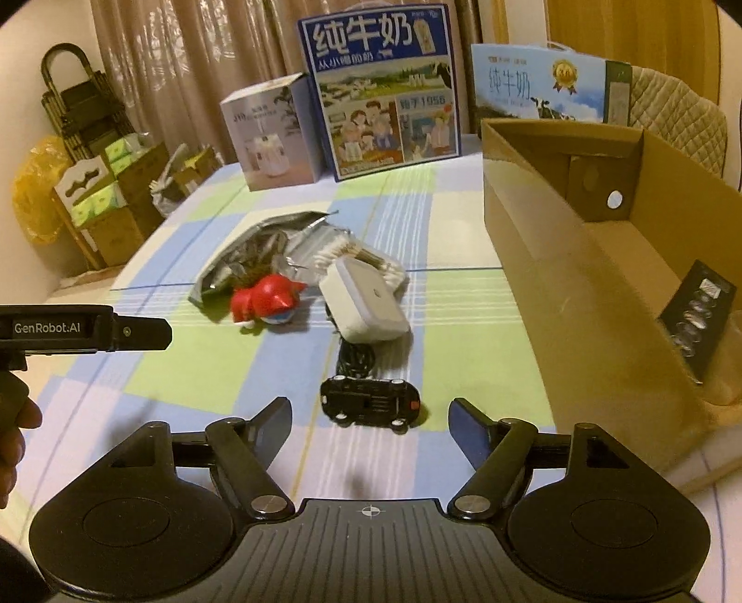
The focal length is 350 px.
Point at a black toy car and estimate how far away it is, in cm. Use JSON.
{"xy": [370, 402], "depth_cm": 22.2}
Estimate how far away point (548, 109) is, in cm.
43.8
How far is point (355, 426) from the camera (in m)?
0.234
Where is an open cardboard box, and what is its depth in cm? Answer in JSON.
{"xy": [598, 279], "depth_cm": 12.8}
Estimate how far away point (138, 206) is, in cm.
100.8
